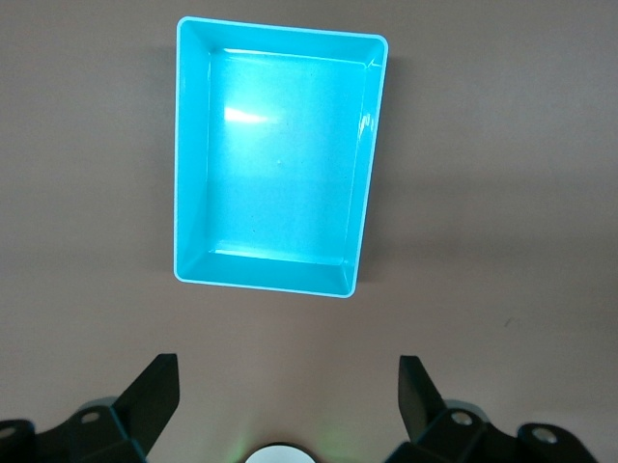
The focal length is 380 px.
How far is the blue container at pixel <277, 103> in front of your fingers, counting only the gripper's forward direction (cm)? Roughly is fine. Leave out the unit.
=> 39
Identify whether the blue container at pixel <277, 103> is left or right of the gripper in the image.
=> left
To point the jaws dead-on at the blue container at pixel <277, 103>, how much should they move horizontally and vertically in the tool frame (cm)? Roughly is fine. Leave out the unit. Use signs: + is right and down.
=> [-4, -22]
